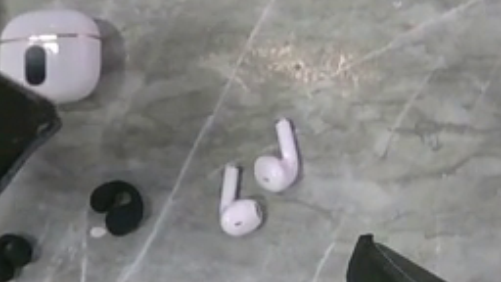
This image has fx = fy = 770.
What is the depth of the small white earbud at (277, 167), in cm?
34.6
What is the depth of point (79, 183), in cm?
38.1
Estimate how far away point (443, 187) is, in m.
0.31
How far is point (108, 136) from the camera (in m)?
0.38
